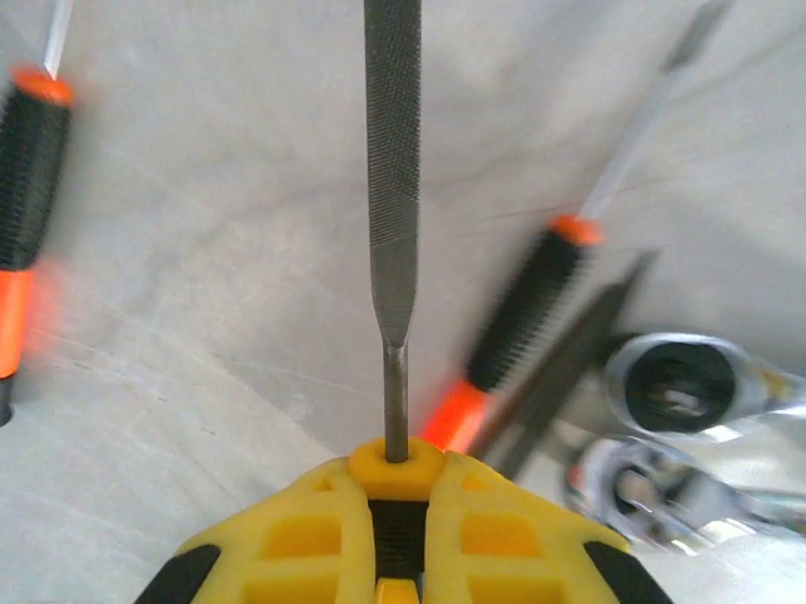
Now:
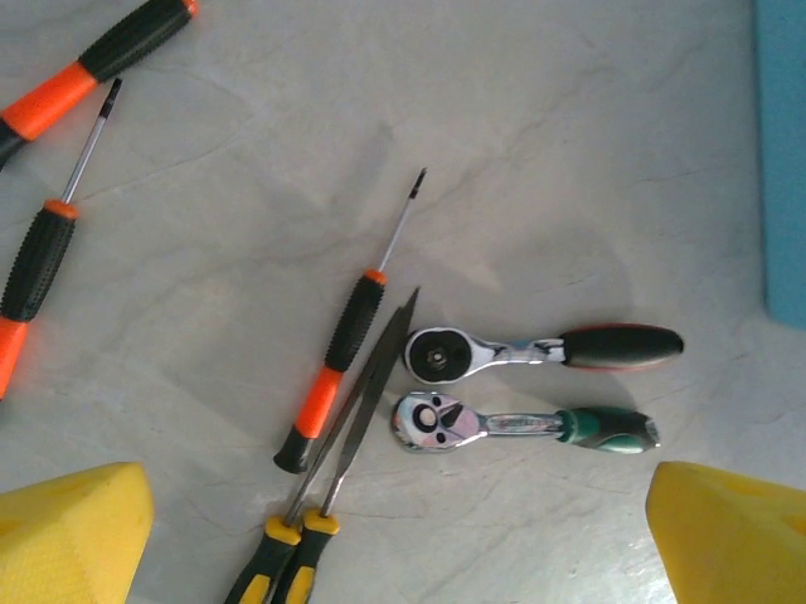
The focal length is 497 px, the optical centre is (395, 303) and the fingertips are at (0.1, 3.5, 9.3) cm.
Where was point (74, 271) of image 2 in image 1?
[80, 189]
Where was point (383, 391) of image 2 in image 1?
[555, 419]
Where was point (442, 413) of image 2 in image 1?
[665, 485]
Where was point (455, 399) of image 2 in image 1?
[690, 460]
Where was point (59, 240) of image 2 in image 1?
[49, 141]
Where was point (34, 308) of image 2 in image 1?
[30, 251]
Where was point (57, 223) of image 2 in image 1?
[39, 111]
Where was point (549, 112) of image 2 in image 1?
out of view
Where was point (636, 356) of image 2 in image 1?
out of view
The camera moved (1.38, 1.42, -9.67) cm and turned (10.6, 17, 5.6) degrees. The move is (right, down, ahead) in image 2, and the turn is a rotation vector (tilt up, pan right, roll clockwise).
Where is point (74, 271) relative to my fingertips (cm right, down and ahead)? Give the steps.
Match in image 1: (80, 189)
Lens distortion: small
With the camera's turn undone = (80, 189) rotated by (-10.6, -17, -5.6) degrees = (-181, 312)
Shift in x = -181 - 74 = -255 px
Pixels from centre = -181 - 395 = -576 px
Depth = (focal length * move right - pixels from centre * move ahead) / shift = (497 * 1.38 - (-576) * (-9.67)) / (-255) = (685.86 - 5569.92) / (-255) = -4884.06 / (-255) = 19.2 cm
Right of the camera ≈ -12.6 cm
Down from the camera ≈ -1.3 cm
From the fingertips = (right, down, depth) - fingertips = (-12.6, -1.3, 19.2) - (0.1, 3.5, 9.3) = (-12.7, -4.8, 9.9) cm
Between the fingers? no
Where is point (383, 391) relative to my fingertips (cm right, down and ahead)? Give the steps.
Match in image 1: (555, 419)
Lens distortion: small
With the camera's turn undone = (555, 419) rotated by (-10.6, -17, -5.6) degrees = (422, 503)
Shift in y = 503 - 391 = 112 px
Pixels from centre = 503 - 303 = 200 px
Depth = (focal length * move down - pixels from centre * move ahead) / shift = (497 * 1.42 - 200 * (-9.67)) / 112 = (705.74 - (-1934)) / 112 = 2639.74 / 112 = 23.6 cm
Right of the camera = (x - centre x) * depth / focal length = (383 - 395) * 23.6 / 497 = -0.6 cm
Down from the camera = (y - centre y) * depth / focal length = (391 - 303) * 23.6 / 497 = 4.2 cm
From the fingertips = (right, down, depth) - fingertips = (-0.6, 4.2, 23.6) - (0.1, 3.5, 9.3) = (-0.7, 0.7, 14.3) cm
Between the fingers? no
